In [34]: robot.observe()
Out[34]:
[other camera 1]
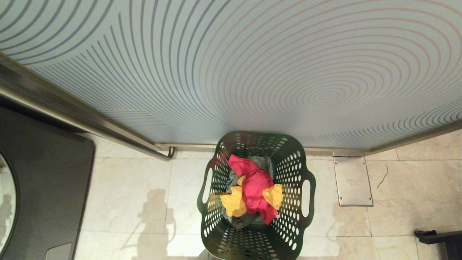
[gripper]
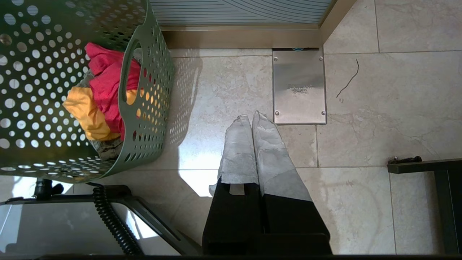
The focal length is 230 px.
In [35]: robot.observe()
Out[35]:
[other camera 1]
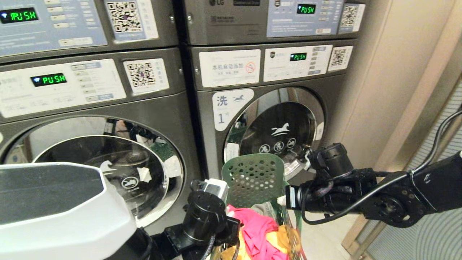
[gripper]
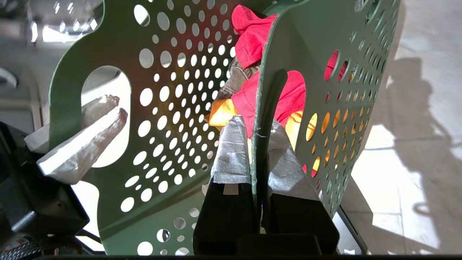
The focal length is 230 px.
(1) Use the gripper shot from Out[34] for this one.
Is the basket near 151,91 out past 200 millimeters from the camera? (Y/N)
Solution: Y
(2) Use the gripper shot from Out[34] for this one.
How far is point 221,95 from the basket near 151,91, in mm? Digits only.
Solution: 243
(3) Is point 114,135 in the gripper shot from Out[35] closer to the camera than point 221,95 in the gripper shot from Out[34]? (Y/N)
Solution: Y
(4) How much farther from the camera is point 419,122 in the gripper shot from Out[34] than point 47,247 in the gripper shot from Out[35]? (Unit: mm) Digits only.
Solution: 496
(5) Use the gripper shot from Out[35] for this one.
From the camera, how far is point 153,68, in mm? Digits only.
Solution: 210
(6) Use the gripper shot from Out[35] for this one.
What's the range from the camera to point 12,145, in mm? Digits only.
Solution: 181
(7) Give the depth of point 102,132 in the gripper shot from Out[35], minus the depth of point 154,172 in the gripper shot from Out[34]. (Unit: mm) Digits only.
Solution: -499
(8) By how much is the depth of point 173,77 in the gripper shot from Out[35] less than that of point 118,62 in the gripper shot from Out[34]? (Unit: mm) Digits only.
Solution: 314
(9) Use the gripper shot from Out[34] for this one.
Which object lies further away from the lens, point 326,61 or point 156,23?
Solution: point 326,61
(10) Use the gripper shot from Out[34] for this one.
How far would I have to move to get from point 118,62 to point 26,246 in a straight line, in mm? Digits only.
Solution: 400
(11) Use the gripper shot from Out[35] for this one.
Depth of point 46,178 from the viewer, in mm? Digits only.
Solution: 178
